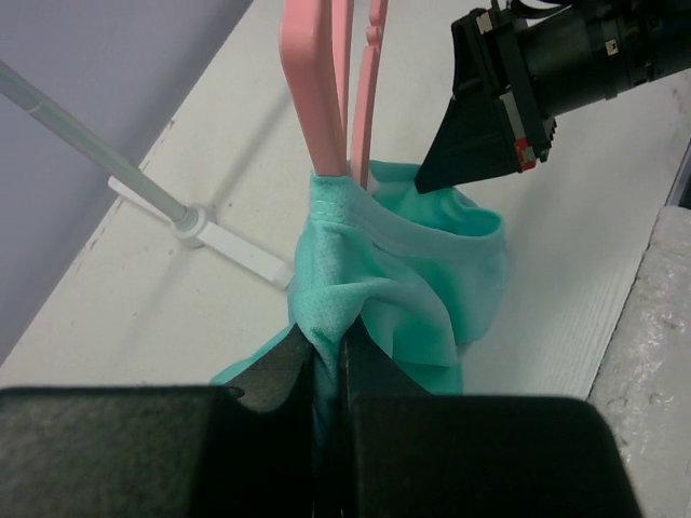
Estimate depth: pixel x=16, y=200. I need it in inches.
23.3
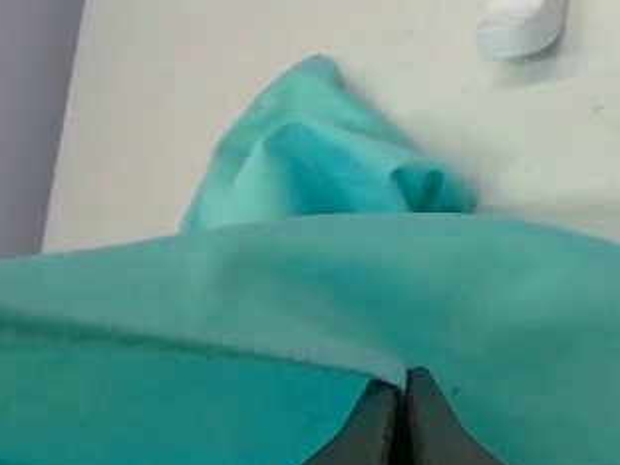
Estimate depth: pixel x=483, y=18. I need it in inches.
13.8
